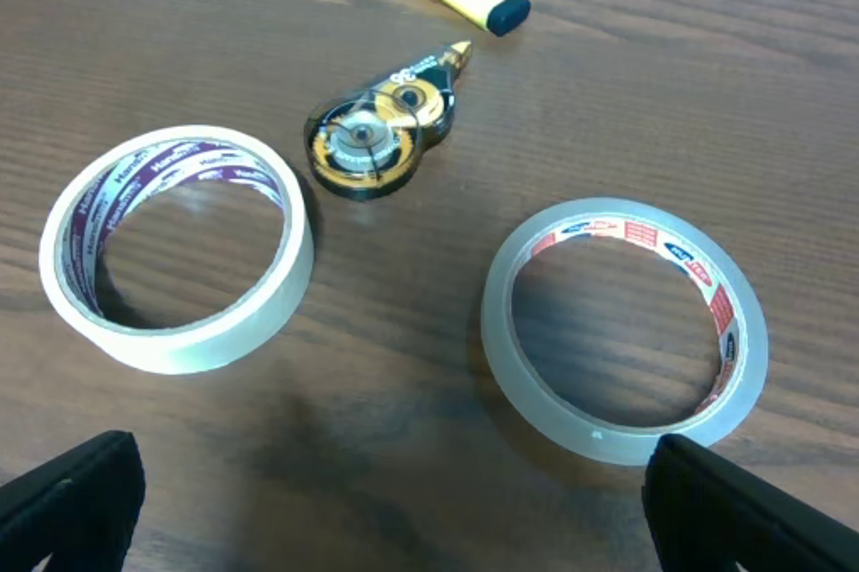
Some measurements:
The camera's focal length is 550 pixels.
> Estimate the straight-line distance from the gripper tips to the white tape roll near x=176, y=156. Report lengths in metres. Digits only.
0.163
> What distance along the pointing axis separates the jaws from the red label near x=719, y=302? Report lengths in metres. Digits only.
0.096
> lateral offset of the red label near x=719, y=302 from the gripper fingers? Report lengths in metres.
0.117 right
